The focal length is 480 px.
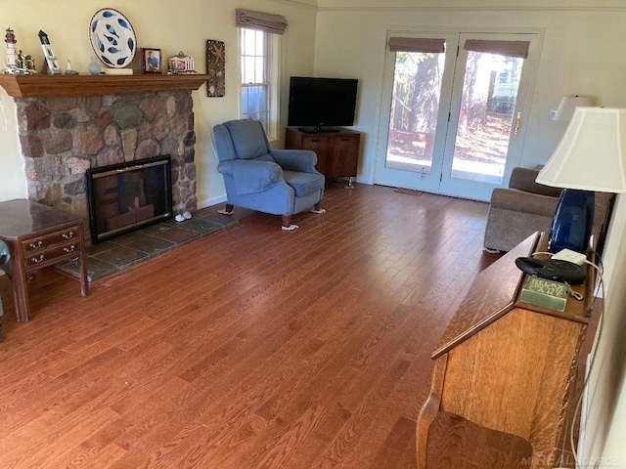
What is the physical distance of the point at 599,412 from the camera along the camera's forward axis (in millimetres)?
1753

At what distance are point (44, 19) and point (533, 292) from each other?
3.64 meters

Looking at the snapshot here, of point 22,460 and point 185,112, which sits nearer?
point 22,460

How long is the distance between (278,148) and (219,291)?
3431 millimetres

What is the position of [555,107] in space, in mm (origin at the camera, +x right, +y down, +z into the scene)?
(2809, -1470, 5621)

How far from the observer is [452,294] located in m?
3.62

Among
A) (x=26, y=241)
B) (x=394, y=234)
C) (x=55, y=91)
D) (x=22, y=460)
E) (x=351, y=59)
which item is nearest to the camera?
(x=22, y=460)

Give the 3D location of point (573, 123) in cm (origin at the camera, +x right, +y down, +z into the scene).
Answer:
(85, -36, 158)

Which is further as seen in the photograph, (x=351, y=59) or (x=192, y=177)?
(x=351, y=59)

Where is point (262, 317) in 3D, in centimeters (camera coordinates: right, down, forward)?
(-33, 54, 318)

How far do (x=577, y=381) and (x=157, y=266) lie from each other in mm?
2974

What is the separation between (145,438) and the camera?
6.96ft

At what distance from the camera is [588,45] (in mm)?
5316

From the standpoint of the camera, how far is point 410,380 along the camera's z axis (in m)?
2.61

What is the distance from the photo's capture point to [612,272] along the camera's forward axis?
2201 mm

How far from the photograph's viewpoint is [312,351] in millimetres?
2826

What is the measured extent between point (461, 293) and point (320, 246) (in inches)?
53.9

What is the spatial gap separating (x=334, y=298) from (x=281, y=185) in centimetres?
163

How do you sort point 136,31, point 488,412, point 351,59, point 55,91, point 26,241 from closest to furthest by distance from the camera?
point 488,412 → point 26,241 → point 55,91 → point 136,31 → point 351,59

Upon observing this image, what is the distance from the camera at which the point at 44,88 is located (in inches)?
132

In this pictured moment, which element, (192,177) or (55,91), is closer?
(55,91)

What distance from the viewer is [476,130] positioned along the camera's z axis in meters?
6.12

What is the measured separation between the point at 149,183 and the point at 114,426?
9.05 ft
